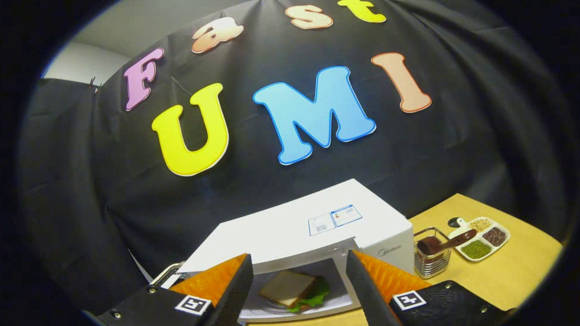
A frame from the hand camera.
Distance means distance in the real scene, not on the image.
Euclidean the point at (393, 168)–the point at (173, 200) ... 30.6 inches
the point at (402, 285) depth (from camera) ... 2.9 inches
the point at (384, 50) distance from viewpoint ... 22.2 inches
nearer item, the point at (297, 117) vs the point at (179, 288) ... the point at (179, 288)
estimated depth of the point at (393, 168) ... 21.9 inches
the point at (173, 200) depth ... 23.0 inches
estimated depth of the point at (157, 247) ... 22.2 inches
